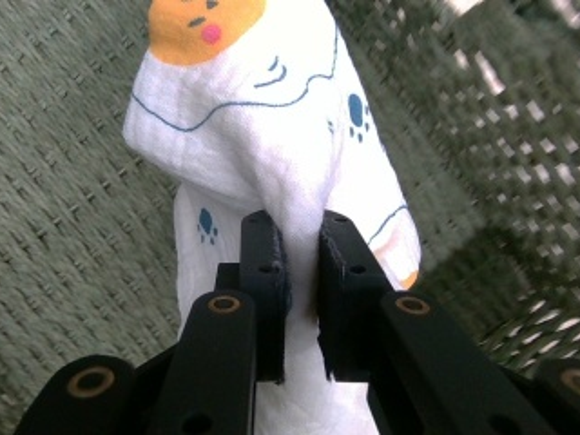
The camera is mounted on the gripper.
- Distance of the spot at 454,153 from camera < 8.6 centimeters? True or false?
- False.
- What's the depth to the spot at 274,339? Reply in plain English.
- 8.1 centimeters from the camera.
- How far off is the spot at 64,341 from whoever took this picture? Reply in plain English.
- Depth: 19.8 centimeters.
